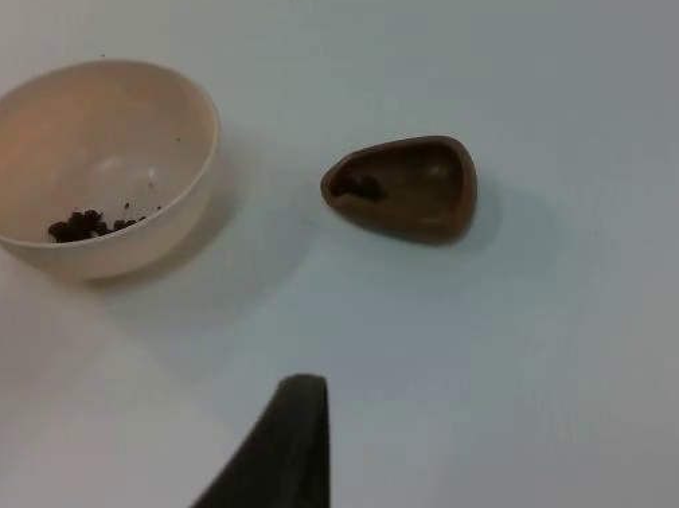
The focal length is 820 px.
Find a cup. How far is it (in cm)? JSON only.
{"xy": [404, 187], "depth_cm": 50.7}
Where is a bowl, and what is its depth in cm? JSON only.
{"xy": [88, 165], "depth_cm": 52.5}
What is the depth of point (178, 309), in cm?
46.3
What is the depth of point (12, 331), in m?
0.46
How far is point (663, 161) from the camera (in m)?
0.52
